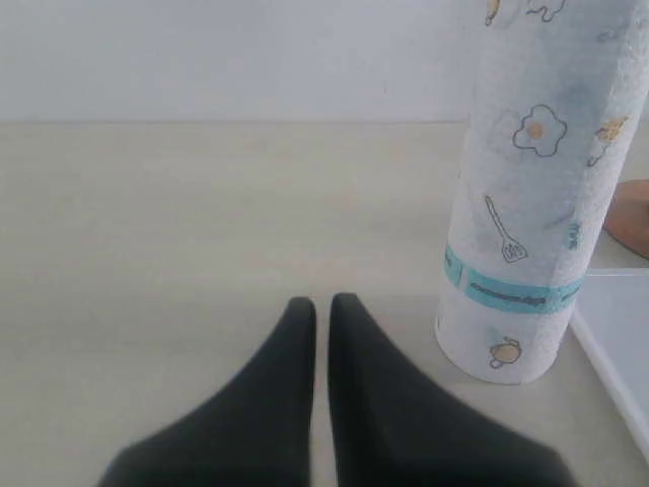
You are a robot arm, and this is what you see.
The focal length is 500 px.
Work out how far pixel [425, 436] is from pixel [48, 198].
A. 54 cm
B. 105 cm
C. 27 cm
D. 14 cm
A.
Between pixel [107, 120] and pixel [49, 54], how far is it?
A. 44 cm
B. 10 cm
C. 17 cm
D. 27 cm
B.
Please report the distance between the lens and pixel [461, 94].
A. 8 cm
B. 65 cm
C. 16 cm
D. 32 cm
B.
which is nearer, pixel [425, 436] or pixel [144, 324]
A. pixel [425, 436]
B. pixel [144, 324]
A.
